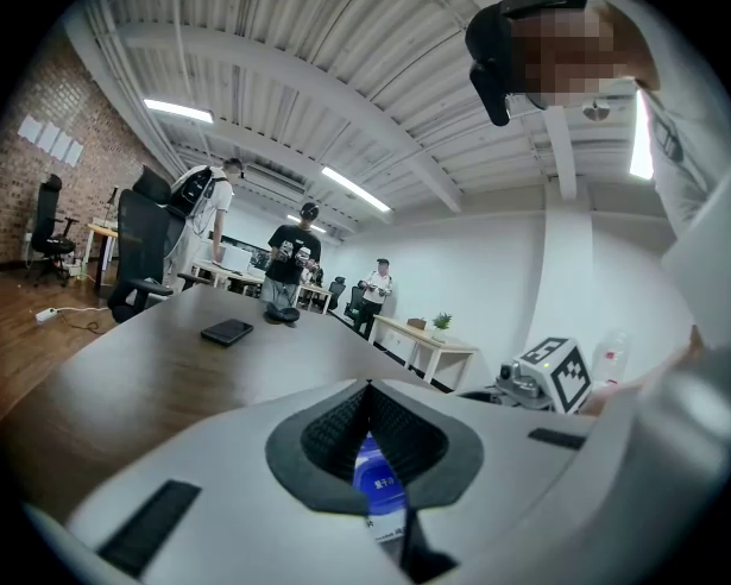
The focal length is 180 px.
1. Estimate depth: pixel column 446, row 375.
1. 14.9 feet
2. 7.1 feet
2
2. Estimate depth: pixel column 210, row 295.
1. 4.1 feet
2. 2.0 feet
2
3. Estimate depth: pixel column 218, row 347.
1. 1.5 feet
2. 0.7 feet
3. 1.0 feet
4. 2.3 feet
3
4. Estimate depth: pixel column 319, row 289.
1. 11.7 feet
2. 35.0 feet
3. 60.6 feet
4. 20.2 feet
1
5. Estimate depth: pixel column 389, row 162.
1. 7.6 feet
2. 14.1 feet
1
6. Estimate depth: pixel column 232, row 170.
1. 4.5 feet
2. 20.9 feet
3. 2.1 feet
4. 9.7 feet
1
